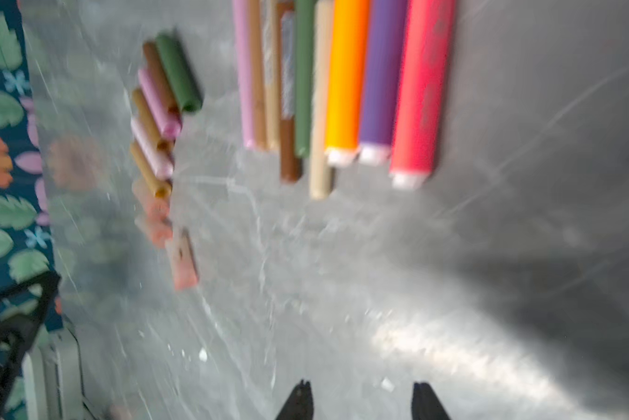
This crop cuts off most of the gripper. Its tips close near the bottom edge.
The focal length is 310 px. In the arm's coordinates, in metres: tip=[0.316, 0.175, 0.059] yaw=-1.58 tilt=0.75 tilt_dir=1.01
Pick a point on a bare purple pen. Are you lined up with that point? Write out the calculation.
Bare purple pen: pixel (390, 22)
Where the gripper would land if it went straight down: (428, 336)
Gap right in the image ≈ -0.010 m
Gap up in the image ≈ 0.115 m
Image right, in the arm's axes = (cos(yaw), sin(yaw)) = (cos(-1.58), sin(-1.58)) = (-0.009, -1.000)
Image up, in the arm's axes = (-sin(yaw), cos(yaw)) = (1.000, -0.009)
Move = gap right × image right + gap up × image up = -0.010 × (-0.009, -1.000) + 0.115 × (1.000, -0.009) = (0.115, 0.009) m
Target = tip + move = (0.316, 0.175) + (0.115, 0.009) = (0.431, 0.184) m
Length of the move = √(0.115² + 0.009²) = 0.115 m
Lined up (within 0.02 m)? 0.115 ≥ 0.02, so no
